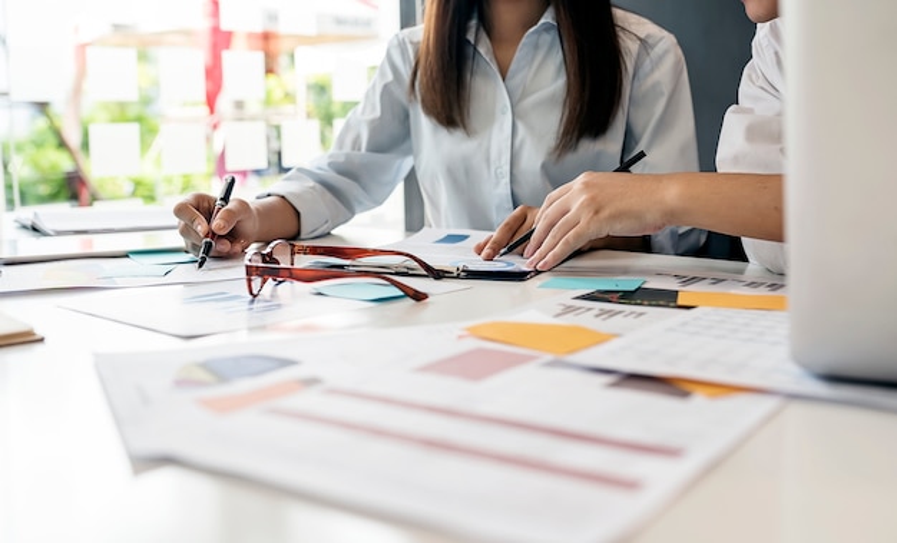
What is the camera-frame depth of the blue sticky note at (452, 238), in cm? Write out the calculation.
Edges: (435, 242), (470, 236)
Actual size across the view ≈ 4.9 cm
Apparent size = √((470 − 435)² + (242 − 236)²) = 36 px
Focal length ≈ 880 px
Distance from the camera = focal length × actual size / apparent size = 880 × 4.9 / 36 = 119.8 cm
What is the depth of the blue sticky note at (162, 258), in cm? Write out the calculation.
Edges: (129, 258), (197, 258)
Actual size across the view ≈ 8.5 cm
Apparent size = 197 − 129 = 68 px
Distance from the camera = focal length × actual size / apparent size = 880 × 8.5 / 68 = 110.0 cm
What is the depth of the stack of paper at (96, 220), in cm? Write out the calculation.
Edges: (20, 223), (175, 216)
Actual size across the view ≈ 25.6 cm
Apparent size = √((175 − 20)² + (223 − 216)²) = 155 px
Distance from the camera = focal length × actual size / apparent size = 880 × 25.6 / 155 = 145.3 cm
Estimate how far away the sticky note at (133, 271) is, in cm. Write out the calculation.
Edges: (100, 272), (173, 270)
Actual size across the view ≈ 8.1 cm
Apparent size = √((173 − 100)² + (272 − 270)²) = 73 px
Distance from the camera = focal length × actual size / apparent size = 880 × 8.1 / 73 = 97.6 cm
